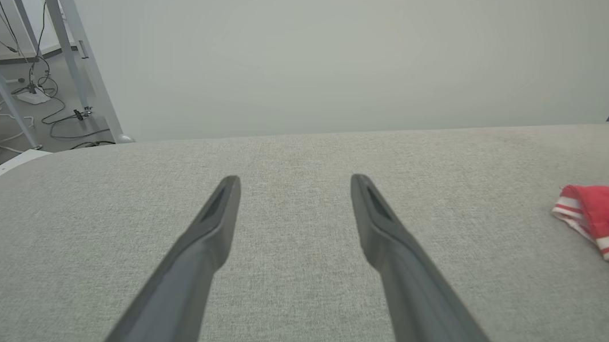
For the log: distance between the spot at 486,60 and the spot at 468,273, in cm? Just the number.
52.3
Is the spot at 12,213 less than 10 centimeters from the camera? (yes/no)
No.
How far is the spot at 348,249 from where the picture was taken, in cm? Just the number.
22.1
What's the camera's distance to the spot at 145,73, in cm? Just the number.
54.8
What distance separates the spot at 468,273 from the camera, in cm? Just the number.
20.7
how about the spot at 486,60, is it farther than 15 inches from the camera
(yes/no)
Yes.
